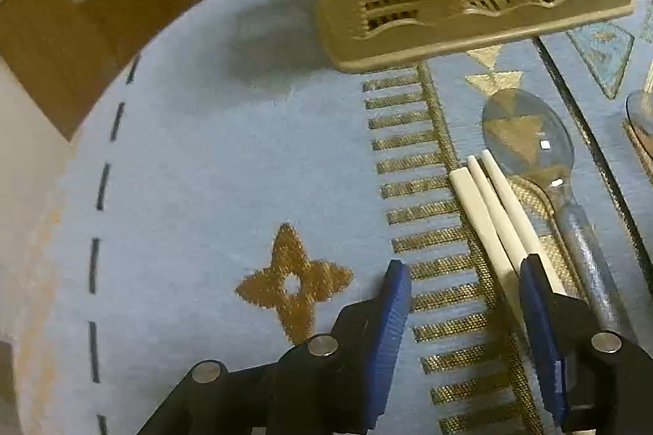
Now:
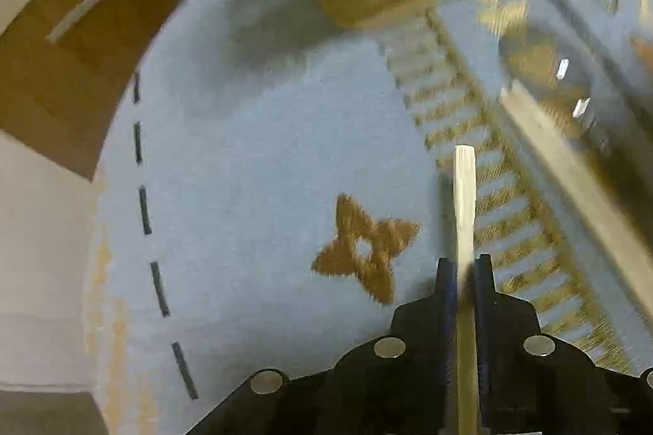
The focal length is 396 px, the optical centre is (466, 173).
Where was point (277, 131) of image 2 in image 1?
[243, 146]
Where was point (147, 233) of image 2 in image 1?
[98, 209]
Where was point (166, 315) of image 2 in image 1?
[92, 292]
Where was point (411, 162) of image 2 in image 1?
[363, 208]
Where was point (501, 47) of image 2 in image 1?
[485, 111]
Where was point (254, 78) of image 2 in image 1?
[238, 89]
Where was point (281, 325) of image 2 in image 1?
[193, 338]
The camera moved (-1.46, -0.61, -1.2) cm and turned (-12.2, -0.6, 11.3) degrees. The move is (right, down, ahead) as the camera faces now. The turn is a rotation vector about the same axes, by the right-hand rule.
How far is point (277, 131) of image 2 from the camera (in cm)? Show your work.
In image 1: (243, 146)
Lens distortion: too large to triangulate
Depth ~ 16.0 cm
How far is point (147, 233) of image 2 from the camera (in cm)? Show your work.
In image 1: (98, 209)
Lens distortion: too large to triangulate
Depth ~ 14.5 cm
